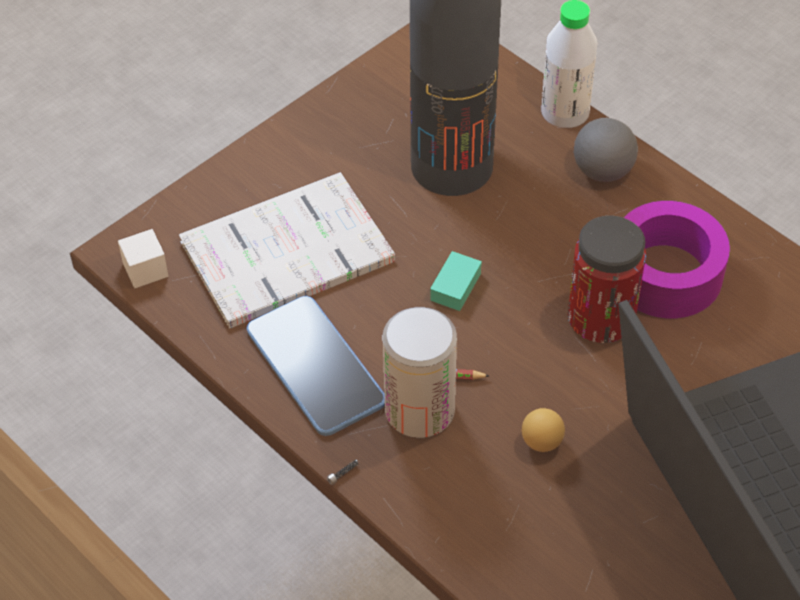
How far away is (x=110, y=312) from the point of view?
8.273 feet

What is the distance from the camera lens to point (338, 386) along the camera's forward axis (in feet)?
5.096

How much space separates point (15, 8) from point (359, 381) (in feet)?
5.439

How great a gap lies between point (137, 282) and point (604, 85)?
54.24 inches

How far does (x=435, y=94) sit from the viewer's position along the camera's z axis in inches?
63.00

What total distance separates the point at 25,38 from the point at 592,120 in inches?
57.19

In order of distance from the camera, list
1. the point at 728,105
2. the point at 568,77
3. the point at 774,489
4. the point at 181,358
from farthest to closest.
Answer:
the point at 728,105 > the point at 568,77 > the point at 181,358 > the point at 774,489

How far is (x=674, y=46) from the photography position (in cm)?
287.3

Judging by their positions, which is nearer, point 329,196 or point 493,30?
point 493,30

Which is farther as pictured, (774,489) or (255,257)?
(255,257)

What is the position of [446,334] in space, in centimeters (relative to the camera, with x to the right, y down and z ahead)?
(4.1, 3.1, 144.8)

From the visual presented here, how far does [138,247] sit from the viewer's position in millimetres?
1626

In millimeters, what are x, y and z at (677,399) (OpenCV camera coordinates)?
(225, 81, 1320)

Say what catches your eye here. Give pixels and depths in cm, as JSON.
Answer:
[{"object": "phone", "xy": [316, 365], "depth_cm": 156.9}, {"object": "block", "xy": [455, 281], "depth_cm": 161.7}]

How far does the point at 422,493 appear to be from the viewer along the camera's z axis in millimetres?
1489

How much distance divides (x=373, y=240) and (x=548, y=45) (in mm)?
278

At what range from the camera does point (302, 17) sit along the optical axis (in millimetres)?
2929

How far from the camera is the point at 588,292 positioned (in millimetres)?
1533
